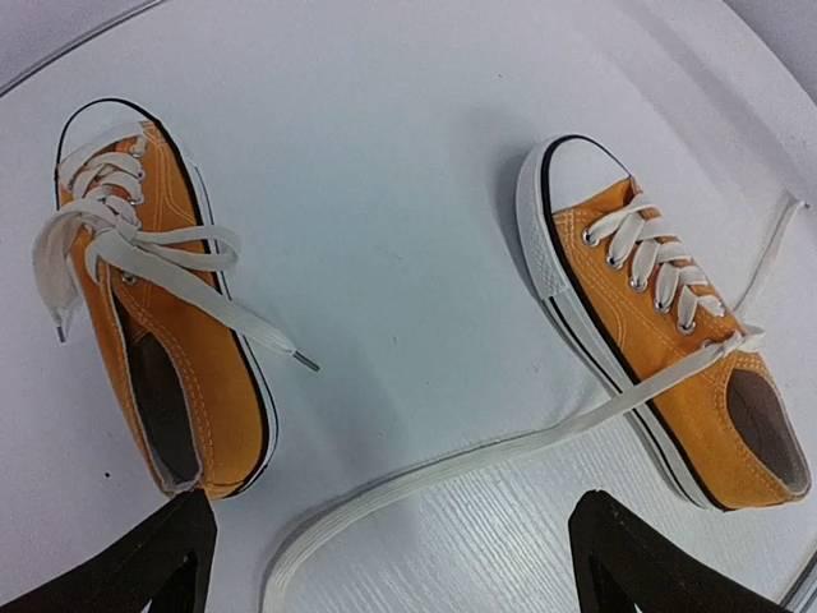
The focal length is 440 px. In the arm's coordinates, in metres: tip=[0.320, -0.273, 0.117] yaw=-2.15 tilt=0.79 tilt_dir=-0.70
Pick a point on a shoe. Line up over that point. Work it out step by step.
Shoe: pixel (132, 243)
Going straight down, the gripper lands at: (371, 480)
Error right in the picture ≈ -0.107 m
Error up in the picture ≈ 0.092 m
Picture right, in the arm's axes = (cos(yaw), sin(yaw)) = (cos(-2.15), sin(-2.15)) = (-0.547, -0.837)
Picture up, in the arm's axes = (-sin(yaw), cos(yaw)) = (0.837, -0.547)
Move = error right · picture right + error up · picture up = -0.107 · (-0.547, -0.837) + 0.092 · (0.837, -0.547) = (0.136, 0.039) m
New position = tip + move = (0.320, -0.273) + (0.136, 0.039) = (0.456, -0.234) m
Distance to move = √(0.136² + 0.039²) = 0.141 m
Lined up before the move (within 0.02 m)? 0.141 ≥ 0.02, so no
